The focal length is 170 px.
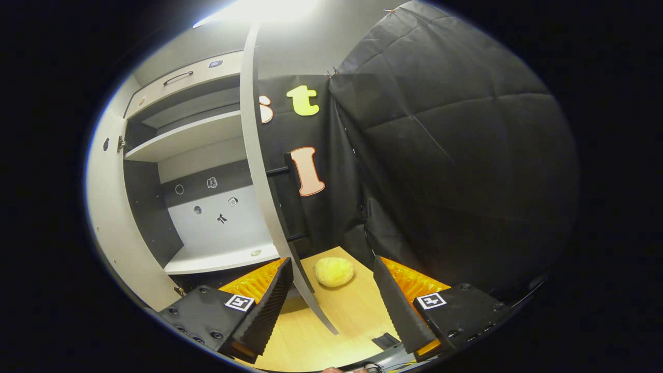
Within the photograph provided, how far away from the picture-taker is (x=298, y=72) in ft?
2.793

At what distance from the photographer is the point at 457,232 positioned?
1.552ft

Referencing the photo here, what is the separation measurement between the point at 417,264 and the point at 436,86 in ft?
3.243

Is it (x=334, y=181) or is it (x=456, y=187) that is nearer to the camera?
(x=456, y=187)

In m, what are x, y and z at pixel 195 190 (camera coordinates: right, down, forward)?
(-0.570, 0.002, 0.516)

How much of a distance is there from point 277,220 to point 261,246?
1.326 feet

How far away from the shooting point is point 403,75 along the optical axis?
43.8cm

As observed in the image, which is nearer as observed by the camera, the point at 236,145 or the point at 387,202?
the point at 236,145

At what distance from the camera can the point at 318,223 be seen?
0.977 meters

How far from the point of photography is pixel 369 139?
31.12 inches

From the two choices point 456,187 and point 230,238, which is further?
point 230,238

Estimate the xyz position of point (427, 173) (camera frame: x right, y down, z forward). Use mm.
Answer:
(348, -69, 537)

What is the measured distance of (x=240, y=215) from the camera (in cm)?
61.8

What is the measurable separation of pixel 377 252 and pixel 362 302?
1.848 feet

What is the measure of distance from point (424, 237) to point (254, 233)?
2.597 feet

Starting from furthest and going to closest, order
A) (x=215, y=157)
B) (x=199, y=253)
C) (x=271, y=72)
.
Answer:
(x=271, y=72) → (x=215, y=157) → (x=199, y=253)

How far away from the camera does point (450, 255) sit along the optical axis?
20.61 inches

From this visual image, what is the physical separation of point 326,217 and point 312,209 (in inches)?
4.65

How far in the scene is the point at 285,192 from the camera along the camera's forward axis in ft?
2.807

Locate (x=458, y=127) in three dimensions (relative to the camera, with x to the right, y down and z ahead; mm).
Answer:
(370, -210, 353)

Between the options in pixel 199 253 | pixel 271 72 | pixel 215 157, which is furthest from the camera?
pixel 271 72

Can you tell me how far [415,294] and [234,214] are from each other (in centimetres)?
70.7

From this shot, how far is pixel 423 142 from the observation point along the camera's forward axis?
0.496 metres
